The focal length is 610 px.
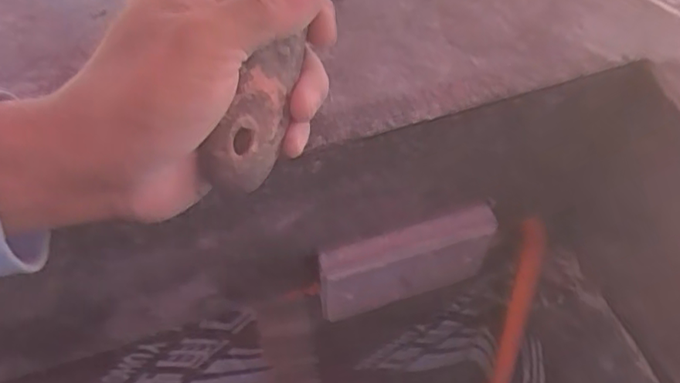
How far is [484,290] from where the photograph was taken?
2.044 feet

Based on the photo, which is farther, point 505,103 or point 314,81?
point 505,103

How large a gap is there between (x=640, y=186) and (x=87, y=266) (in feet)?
0.992

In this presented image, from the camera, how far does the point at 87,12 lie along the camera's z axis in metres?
0.336

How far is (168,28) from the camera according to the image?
0.211 m

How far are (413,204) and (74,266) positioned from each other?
7.31 inches

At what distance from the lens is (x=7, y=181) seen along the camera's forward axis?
0.713 ft

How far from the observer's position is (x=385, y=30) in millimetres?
320

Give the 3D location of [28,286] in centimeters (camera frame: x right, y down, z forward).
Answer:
(-15.4, 4.7, 30.0)

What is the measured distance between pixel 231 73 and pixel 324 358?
481 millimetres

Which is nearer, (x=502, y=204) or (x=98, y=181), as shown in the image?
(x=98, y=181)

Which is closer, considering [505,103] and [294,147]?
[294,147]

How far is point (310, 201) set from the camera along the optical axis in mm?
314

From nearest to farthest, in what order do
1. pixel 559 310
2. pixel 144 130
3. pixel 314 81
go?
pixel 144 130, pixel 314 81, pixel 559 310

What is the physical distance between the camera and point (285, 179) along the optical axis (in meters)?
0.283

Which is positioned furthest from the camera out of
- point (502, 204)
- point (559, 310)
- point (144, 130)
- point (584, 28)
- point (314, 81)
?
point (559, 310)

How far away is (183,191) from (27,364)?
20.2 centimetres

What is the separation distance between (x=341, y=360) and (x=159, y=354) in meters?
0.223

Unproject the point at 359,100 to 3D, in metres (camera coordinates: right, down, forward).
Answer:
(0.010, -0.044, 0.295)

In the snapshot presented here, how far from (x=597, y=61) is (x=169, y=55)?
221mm

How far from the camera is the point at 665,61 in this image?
1.036ft

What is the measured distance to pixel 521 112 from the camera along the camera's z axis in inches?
12.53

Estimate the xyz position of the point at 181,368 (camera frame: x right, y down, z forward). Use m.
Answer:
(-0.143, 0.160, 0.548)
